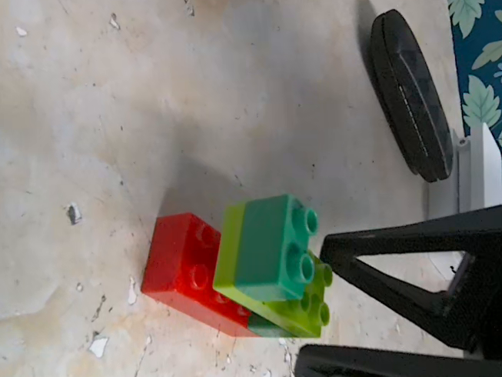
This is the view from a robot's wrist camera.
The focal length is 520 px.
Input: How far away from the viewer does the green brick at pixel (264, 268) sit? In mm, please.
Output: 179
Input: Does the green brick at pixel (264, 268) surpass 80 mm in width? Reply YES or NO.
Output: NO
